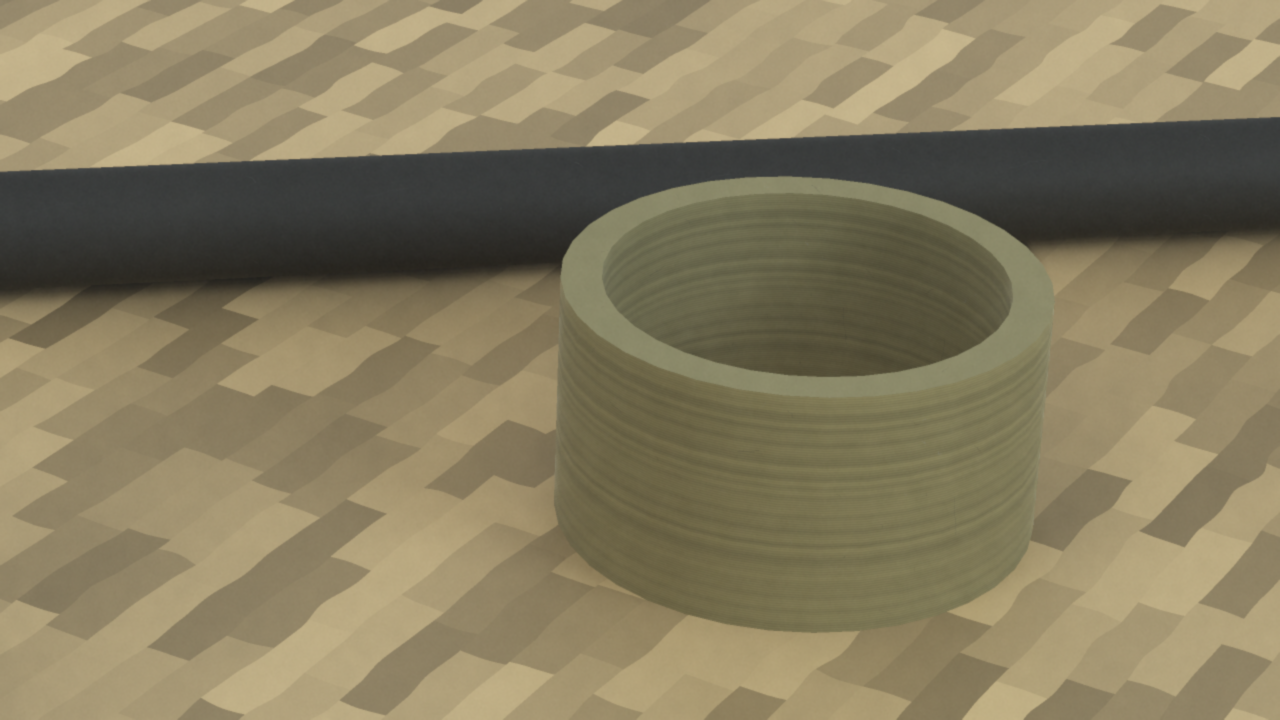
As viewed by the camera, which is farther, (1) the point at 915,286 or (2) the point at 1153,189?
(2) the point at 1153,189

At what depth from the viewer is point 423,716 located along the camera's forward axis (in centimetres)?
64.3

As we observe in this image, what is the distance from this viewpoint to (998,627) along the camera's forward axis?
676 mm

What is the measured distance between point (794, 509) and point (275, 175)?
169 millimetres

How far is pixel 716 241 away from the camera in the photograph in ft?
2.378

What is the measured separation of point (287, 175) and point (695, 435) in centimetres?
15.4

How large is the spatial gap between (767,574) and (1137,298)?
162mm

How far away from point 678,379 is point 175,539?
4.11 inches

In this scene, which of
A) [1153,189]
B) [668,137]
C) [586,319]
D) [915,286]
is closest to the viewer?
[586,319]

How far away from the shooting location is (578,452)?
0.685m

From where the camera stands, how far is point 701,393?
655 millimetres

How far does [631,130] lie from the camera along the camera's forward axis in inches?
34.04

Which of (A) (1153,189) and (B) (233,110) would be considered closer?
(A) (1153,189)

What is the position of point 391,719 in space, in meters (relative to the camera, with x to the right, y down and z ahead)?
(-0.043, 0.062, 0.642)

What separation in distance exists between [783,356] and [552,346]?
2.12 inches

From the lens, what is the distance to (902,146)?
0.801 meters

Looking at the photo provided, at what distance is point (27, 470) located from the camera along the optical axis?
714 mm

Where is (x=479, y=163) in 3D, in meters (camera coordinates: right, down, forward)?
(-0.034, -0.041, 0.785)

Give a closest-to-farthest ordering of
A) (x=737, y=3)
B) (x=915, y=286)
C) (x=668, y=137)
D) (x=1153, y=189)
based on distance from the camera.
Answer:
(x=915, y=286) → (x=1153, y=189) → (x=668, y=137) → (x=737, y=3)

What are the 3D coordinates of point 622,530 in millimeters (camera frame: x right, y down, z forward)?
(-3, 31, 678)

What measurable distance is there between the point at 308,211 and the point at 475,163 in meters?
0.037

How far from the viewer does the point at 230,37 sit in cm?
90.5

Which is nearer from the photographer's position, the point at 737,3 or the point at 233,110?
the point at 233,110
